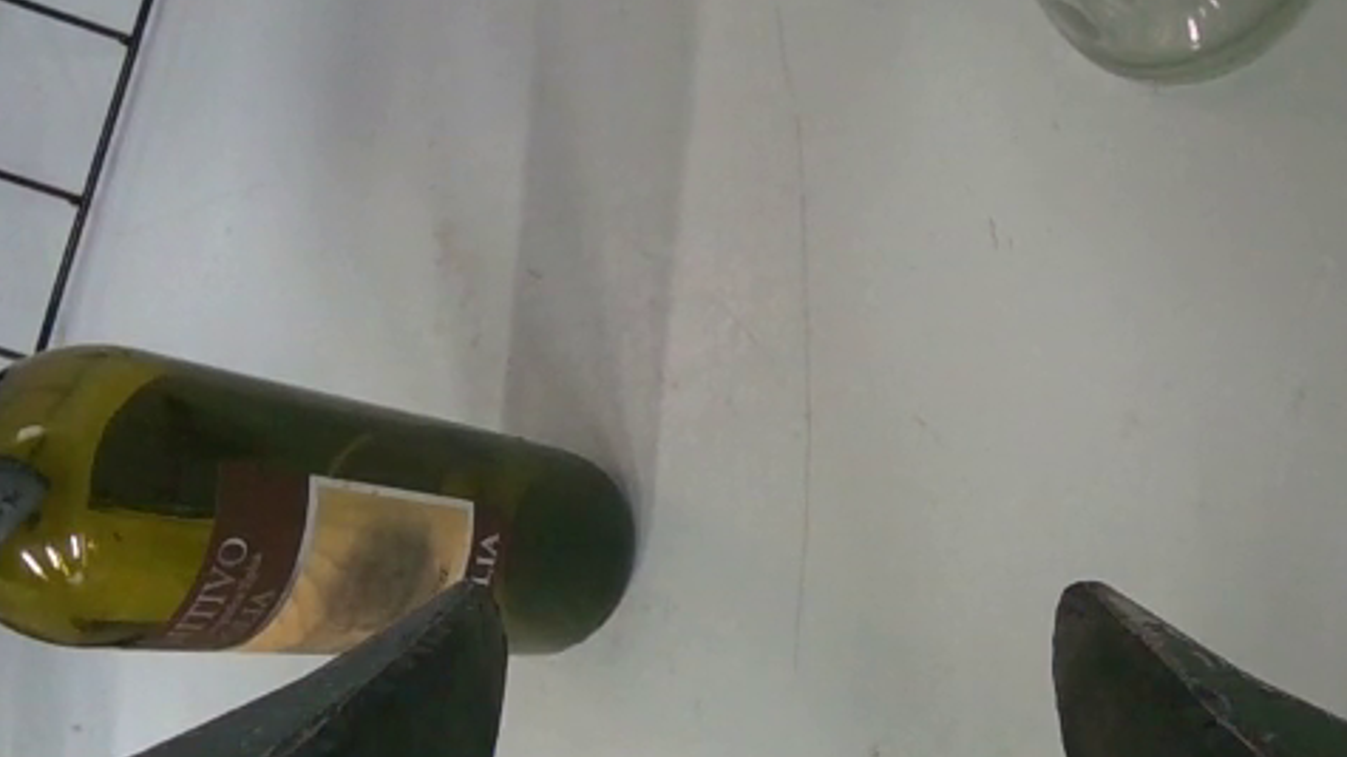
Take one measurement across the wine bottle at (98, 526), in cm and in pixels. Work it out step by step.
Actual size ≈ 6.9 cm
Opposite edges: (94, 645), (104, 351)
Apparent size = √((104 − 94)² + (645 − 351)²) = 294 px
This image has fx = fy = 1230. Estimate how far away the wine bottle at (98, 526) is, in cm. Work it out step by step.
Distance = focal length × actual size / apparent size = 1230 × 6.9 / 294 = 28.9 cm
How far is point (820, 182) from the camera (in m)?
0.41
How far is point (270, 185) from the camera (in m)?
0.57
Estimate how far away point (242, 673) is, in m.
0.53
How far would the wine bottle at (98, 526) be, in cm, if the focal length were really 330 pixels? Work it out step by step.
Distance = focal length × actual size / apparent size = 330 × 6.9 / 294 = 7.7 cm
